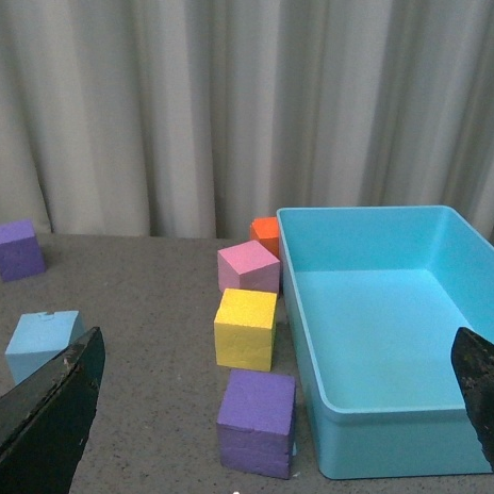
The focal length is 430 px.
**whats the distance to the plain blue block near (44, 334) from the gripper fingers
In centimetres, please.**
37.9

